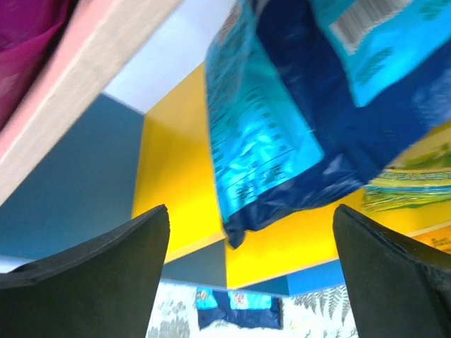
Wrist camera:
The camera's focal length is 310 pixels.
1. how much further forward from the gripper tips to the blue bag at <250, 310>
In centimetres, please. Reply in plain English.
For the fingertips to be even with the blue bag at <250, 310>, the arm must advance 5.7 cm.
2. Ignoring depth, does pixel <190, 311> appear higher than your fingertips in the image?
No.
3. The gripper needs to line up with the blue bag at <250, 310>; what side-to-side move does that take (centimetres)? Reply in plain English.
The TCP must translate sideways to align with the blue bag at <250, 310>, by 0.2 cm left.
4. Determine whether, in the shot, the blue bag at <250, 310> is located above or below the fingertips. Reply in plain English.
In the shot, the blue bag at <250, 310> is below the fingertips.
